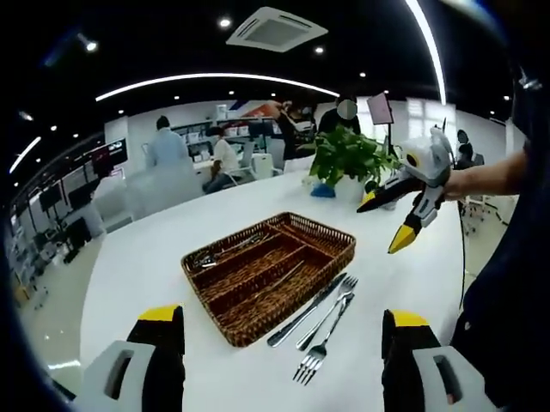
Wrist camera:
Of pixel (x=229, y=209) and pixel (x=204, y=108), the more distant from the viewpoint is pixel (x=204, y=108).
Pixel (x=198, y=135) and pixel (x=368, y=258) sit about 445cm from each other.
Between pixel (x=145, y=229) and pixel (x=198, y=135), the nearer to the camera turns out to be pixel (x=145, y=229).
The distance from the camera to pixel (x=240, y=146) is 396cm.
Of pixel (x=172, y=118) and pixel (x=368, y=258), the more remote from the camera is pixel (x=172, y=118).
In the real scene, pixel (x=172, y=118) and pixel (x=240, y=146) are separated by 192cm, point to point.
